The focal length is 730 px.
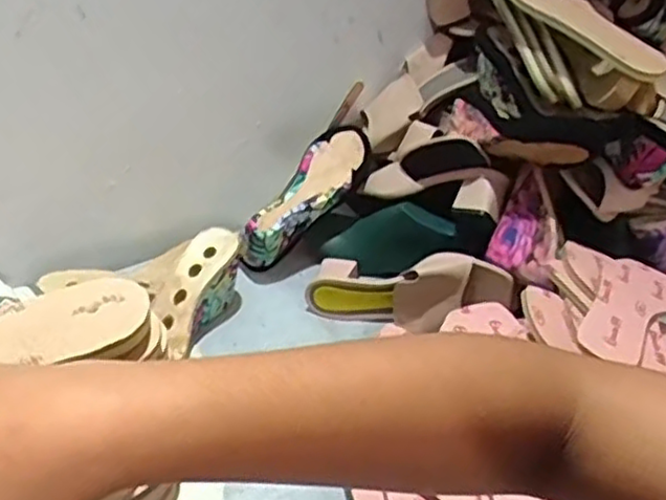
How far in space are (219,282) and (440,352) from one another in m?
0.590

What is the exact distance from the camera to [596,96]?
84.2 cm

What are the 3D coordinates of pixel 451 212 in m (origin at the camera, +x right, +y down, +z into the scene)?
(0.146, -0.046, 0.901)

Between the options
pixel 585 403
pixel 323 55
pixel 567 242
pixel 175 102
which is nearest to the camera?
pixel 585 403

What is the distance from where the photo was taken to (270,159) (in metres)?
1.033

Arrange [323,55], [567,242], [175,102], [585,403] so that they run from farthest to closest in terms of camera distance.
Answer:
[323,55]
[175,102]
[567,242]
[585,403]

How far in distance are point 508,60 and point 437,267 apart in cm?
27.9

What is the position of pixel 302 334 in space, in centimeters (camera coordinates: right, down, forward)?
(-3.7, 10.1, 87.4)

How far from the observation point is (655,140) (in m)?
0.807

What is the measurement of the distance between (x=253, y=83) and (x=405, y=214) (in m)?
0.262

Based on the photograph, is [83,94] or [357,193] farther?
[357,193]

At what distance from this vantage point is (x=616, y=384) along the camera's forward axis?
0.302 m

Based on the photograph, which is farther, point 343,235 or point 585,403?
point 343,235

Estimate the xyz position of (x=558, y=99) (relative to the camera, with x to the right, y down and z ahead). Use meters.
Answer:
(0.258, -0.173, 0.836)

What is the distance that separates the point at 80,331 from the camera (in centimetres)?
34.7

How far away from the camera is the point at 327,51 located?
3.292ft

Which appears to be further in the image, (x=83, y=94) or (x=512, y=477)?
(x=83, y=94)

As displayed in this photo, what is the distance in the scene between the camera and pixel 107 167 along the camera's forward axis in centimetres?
89.5

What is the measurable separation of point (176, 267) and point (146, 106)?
0.644ft

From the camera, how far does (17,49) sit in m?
0.777

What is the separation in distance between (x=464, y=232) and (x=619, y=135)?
0.207 metres

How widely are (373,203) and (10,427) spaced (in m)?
0.773

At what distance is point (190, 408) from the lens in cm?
23.0
